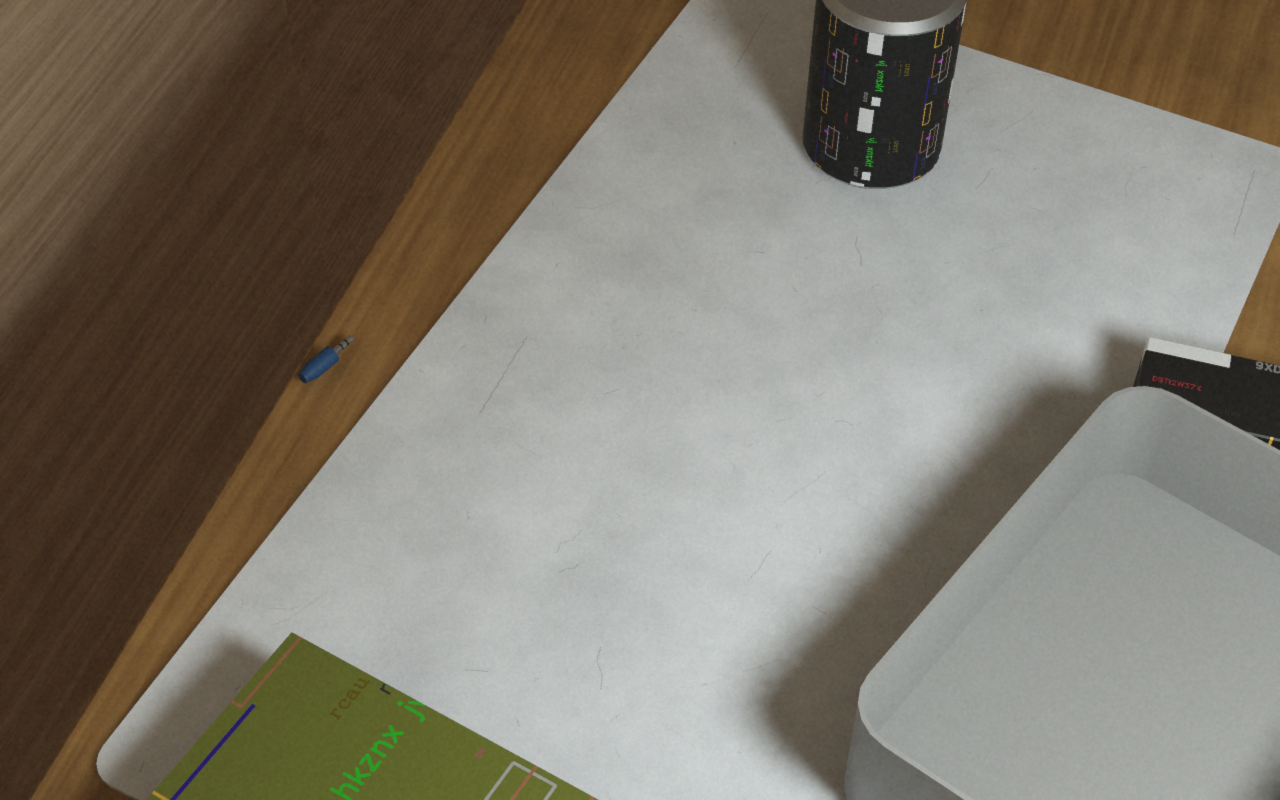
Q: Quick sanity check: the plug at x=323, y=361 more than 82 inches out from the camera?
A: No
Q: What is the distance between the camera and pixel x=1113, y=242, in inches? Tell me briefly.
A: I'd estimate 41.0 inches.
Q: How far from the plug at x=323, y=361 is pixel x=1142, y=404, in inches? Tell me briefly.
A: That's roughly 15.0 inches.
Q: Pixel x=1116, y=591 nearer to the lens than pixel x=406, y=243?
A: Yes
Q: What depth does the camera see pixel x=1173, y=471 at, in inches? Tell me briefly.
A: 36.2 inches.
